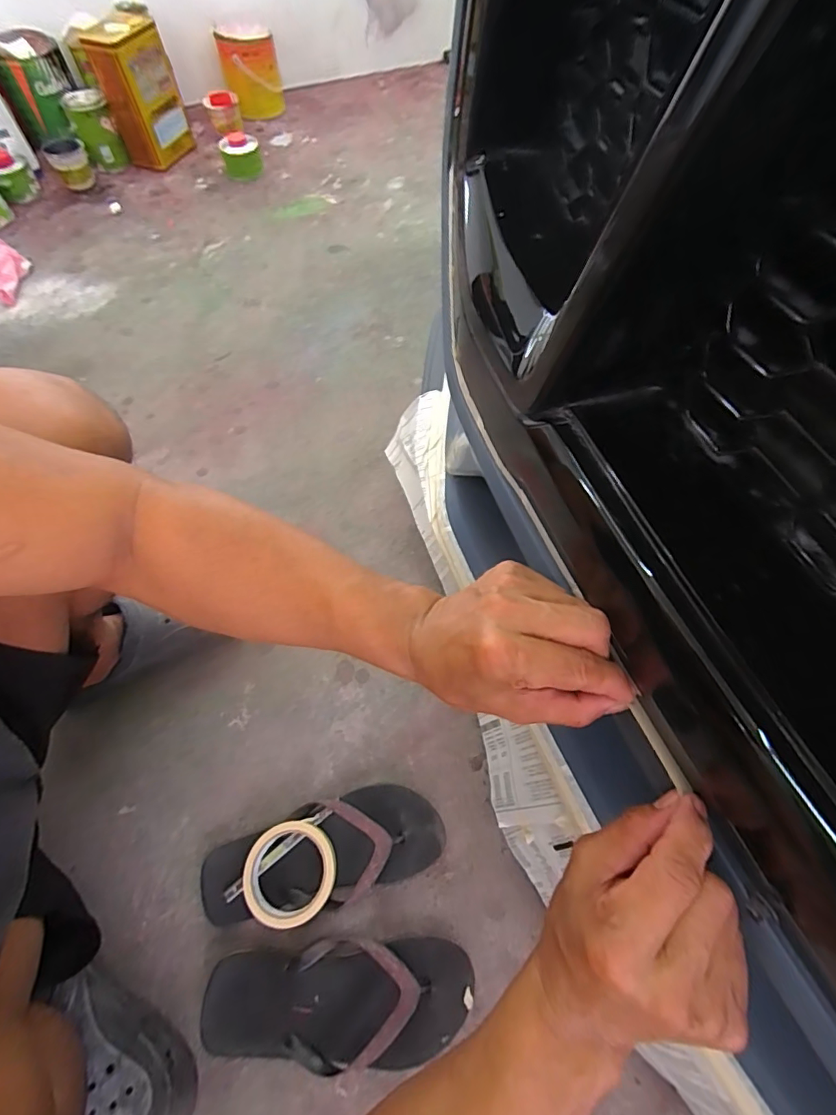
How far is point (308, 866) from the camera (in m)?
0.535
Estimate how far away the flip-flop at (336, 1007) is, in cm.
50.1
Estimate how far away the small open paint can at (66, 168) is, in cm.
124.3
